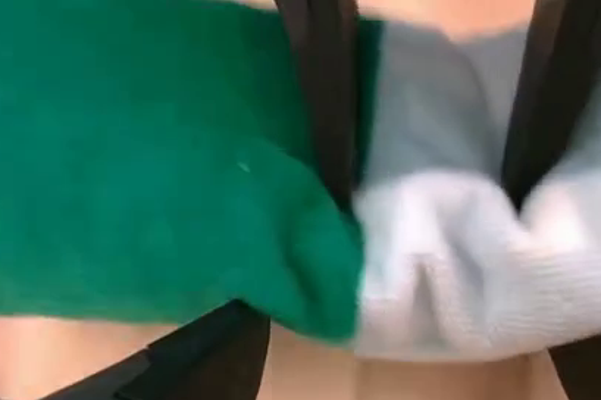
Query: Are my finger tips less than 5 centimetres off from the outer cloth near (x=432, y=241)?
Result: yes
